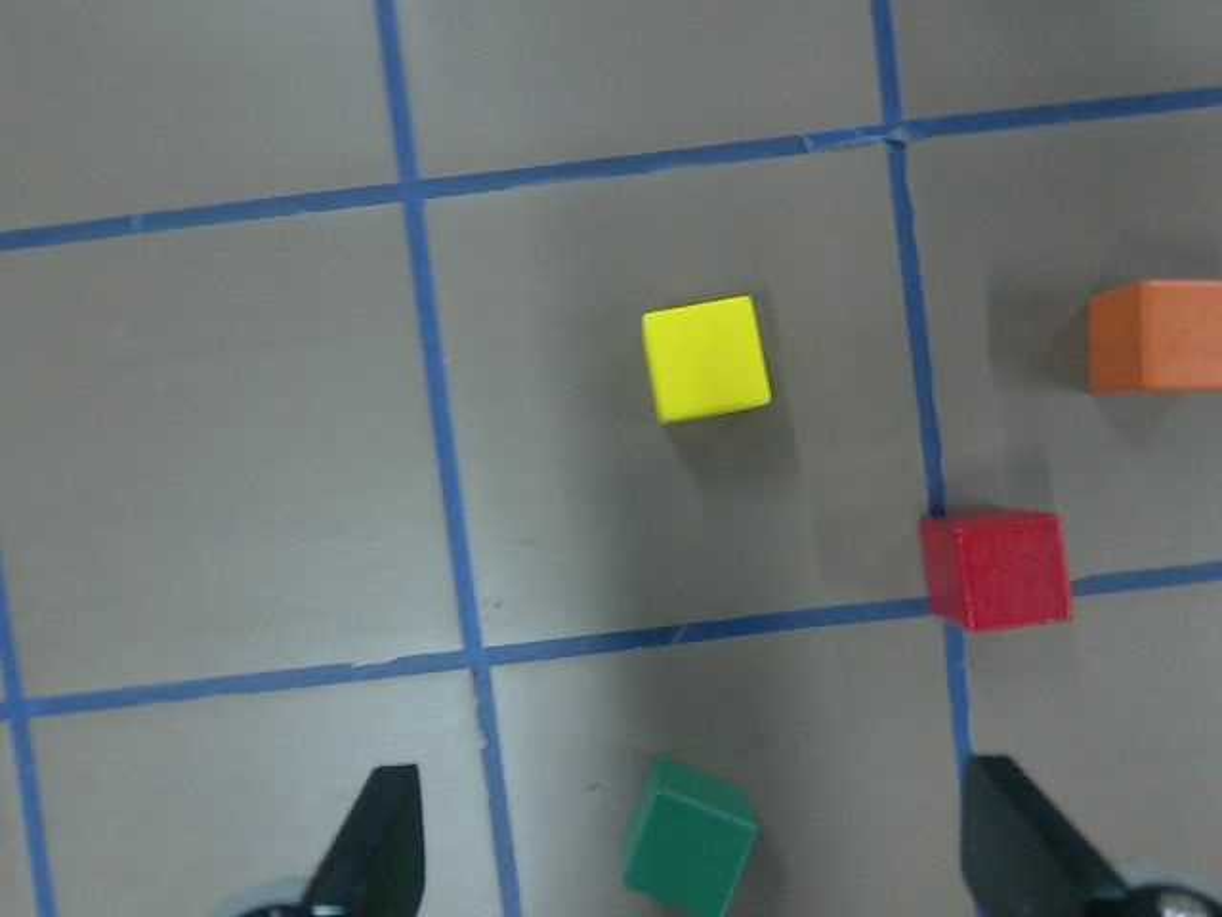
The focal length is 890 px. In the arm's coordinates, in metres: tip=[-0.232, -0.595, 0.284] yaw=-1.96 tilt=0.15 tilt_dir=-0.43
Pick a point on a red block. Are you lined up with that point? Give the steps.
Red block: pixel (995, 564)
Spot straight below the gripper: (643, 596)
Offset right in the picture ~ 0.157 m
Offset up in the picture ~ 0.017 m
Picture right, in the arm's axes = (cos(yaw), sin(yaw)) = (cos(-1.96), sin(-1.96)) = (-0.379, -0.925)
Picture up, in the arm's axes = (-sin(yaw), cos(yaw)) = (0.925, -0.379)
Move = offset right * picture right + offset up * picture up = 0.157 * (-0.379, -0.925) + 0.017 * (0.925, -0.379) = (-0.044, -0.152) m
New position = tip + move = (-0.232, -0.595) + (-0.044, -0.152) = (-0.276, -0.747) m
Distance to move = sqrt((-0.044)**2 + (-0.152)**2) = 0.158 m
Lined up (within 0.02 m)? 0.158 >= 0.02, so no
